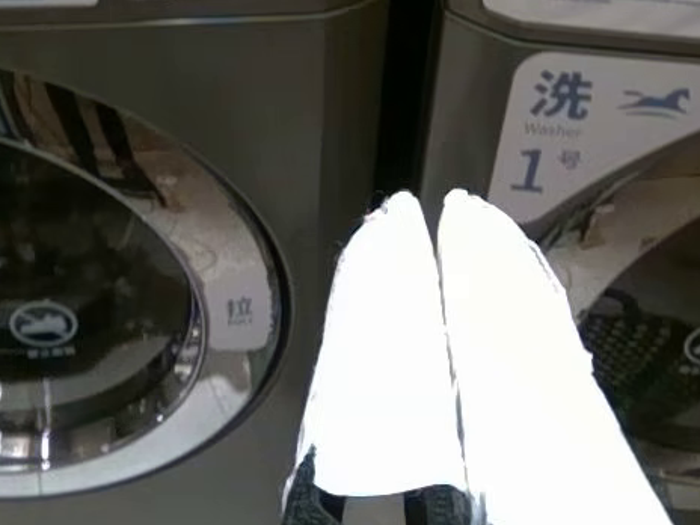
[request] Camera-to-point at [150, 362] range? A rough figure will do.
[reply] 34 inches
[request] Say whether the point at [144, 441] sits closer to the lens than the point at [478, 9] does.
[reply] no
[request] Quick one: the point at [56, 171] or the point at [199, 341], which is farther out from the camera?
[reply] the point at [199, 341]
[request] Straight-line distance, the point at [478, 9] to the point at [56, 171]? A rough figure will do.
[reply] 12 inches
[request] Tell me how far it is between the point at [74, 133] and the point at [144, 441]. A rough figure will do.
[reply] 15 inches
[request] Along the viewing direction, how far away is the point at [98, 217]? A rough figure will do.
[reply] 29 inches
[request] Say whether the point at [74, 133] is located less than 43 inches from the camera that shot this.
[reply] yes
